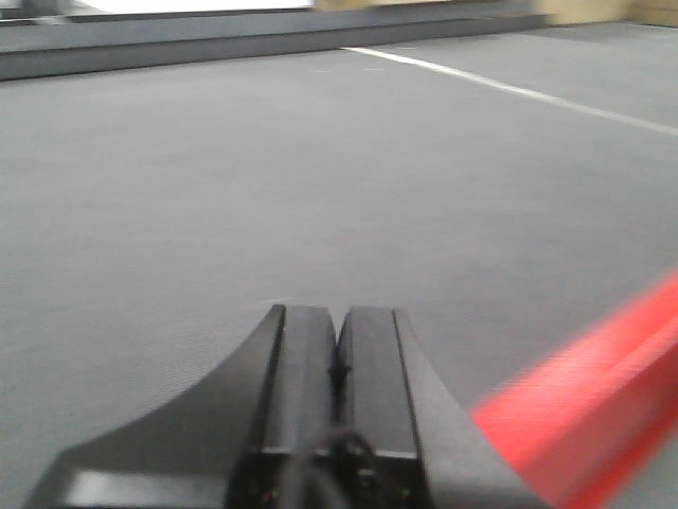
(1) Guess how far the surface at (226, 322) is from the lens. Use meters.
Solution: It's roughly 0.327 m from the lens.
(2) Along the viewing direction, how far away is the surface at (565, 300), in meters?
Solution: 0.349 m or so.
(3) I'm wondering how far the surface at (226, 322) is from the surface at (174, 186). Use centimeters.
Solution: Close to 22.9 cm.
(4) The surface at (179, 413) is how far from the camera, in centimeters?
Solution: I'd estimate 7.8 cm.
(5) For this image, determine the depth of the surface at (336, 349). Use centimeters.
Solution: I'd say 11.1 cm.
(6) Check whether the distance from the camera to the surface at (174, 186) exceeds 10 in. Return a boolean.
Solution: True
